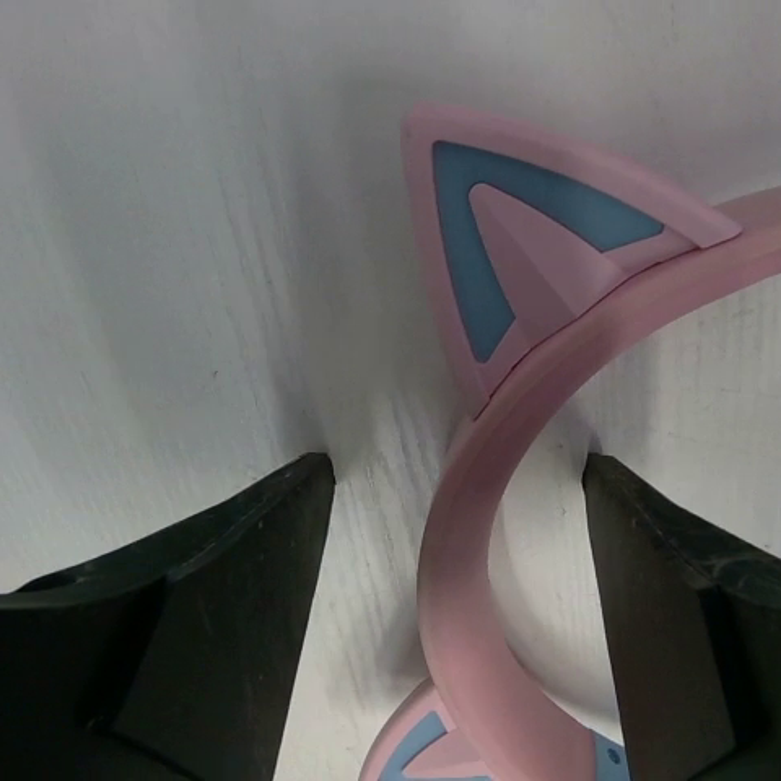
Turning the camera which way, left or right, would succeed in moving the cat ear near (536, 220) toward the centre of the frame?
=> Right
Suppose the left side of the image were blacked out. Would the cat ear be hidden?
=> No
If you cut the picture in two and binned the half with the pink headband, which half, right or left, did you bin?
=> Right
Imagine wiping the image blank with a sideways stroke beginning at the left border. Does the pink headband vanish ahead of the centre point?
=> No
